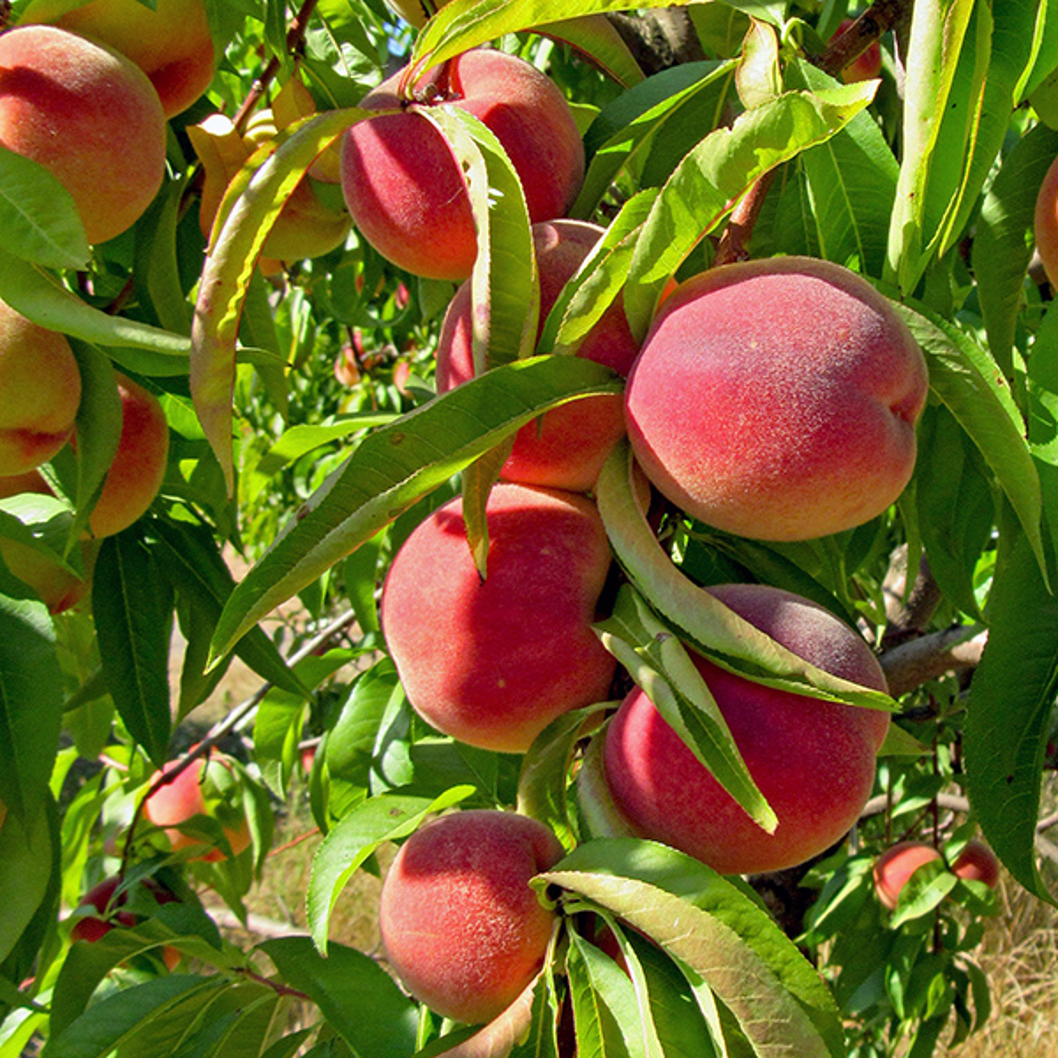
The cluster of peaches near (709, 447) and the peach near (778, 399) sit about 0.020 m from each other.
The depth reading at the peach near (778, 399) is 0.419 m.
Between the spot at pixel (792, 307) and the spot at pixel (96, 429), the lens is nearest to the spot at pixel (792, 307).
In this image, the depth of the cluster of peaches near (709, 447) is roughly 0.424 m.
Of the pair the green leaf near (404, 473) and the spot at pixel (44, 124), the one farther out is the spot at pixel (44, 124).
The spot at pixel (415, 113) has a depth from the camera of 0.534 m.
